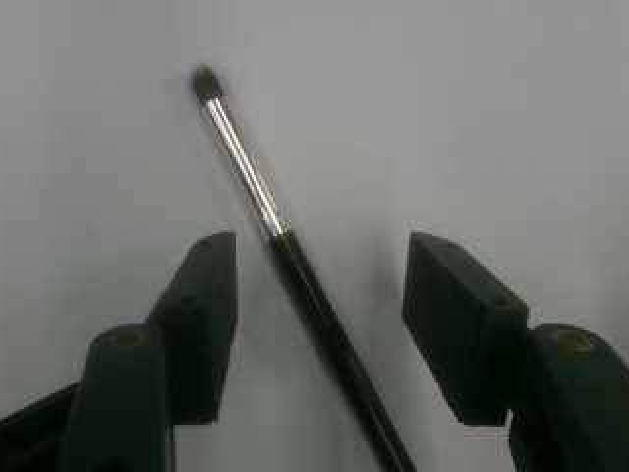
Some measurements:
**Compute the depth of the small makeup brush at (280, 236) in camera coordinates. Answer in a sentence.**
The small makeup brush at (280, 236) lies at roughly 11.4 cm from the camera.

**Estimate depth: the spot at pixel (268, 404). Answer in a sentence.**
The estimated depth of the spot at pixel (268, 404) from the camera is 11.1 cm.

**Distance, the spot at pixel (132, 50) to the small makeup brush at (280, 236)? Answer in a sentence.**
Measured in 3D, the distance from the spot at pixel (132, 50) to the small makeup brush at (280, 236) is 6.6 cm.

